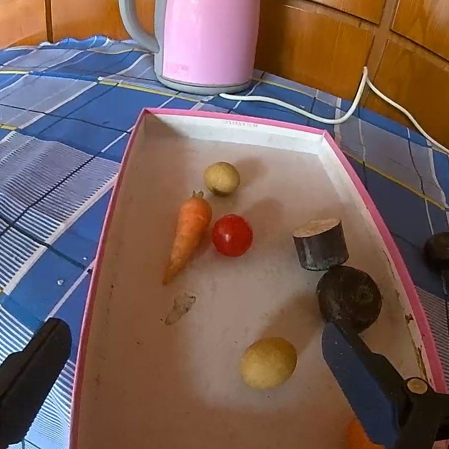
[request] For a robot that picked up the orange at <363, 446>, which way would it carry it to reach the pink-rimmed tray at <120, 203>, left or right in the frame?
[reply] left
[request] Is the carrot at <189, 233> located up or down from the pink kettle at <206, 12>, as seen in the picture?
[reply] down
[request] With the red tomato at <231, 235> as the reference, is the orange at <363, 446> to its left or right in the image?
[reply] right
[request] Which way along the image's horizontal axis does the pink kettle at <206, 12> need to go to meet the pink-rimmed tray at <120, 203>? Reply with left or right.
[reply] left
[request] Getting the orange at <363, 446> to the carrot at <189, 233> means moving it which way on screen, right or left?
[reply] left
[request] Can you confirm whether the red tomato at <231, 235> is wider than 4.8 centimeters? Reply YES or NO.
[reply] NO
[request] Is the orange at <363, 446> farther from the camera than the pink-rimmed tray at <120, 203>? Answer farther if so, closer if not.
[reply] closer
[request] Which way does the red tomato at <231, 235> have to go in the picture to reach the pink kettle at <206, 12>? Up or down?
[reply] up
